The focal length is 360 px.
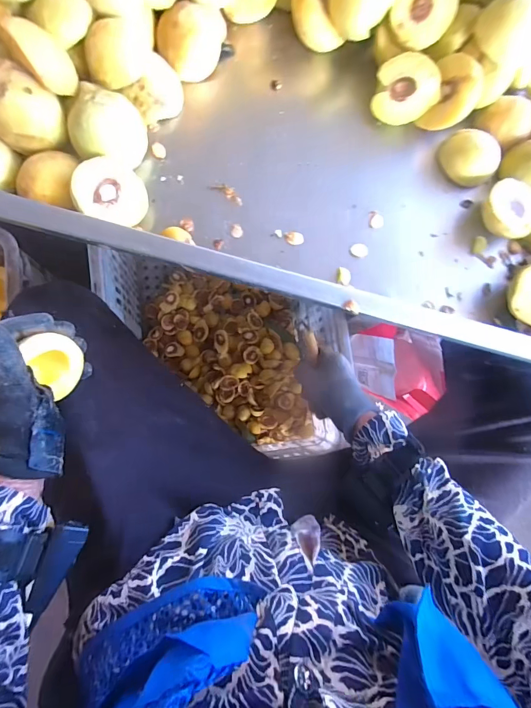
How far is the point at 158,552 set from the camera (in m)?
0.33

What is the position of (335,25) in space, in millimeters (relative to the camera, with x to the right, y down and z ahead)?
(76, -359, 392)

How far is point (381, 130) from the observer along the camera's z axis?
441mm

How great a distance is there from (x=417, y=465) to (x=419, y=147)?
0.38 meters

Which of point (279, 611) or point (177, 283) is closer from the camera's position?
point (279, 611)

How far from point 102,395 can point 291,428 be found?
0.40 meters

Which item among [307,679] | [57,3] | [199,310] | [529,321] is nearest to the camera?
[307,679]

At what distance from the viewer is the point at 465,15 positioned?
0.38 metres

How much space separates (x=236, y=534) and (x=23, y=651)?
0.616ft

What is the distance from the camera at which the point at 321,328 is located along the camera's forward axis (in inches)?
23.01

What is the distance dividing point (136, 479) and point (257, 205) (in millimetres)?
316

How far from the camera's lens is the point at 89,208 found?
13.17 inches

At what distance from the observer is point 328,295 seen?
345mm

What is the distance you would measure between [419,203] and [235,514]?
1.330ft

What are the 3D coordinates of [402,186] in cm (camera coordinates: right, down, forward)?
(16.1, -19.7, 42.2)

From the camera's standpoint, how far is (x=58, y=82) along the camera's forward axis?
322mm

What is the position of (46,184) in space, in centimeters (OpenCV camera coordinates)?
(-20.4, -15.8, 33.4)

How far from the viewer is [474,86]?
0.38 metres

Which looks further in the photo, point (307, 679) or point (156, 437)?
point (156, 437)

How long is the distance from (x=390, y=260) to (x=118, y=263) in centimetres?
40.8

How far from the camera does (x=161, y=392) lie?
0.40m

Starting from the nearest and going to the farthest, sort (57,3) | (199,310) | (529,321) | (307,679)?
(307,679)
(57,3)
(529,321)
(199,310)

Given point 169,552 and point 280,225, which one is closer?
point 169,552
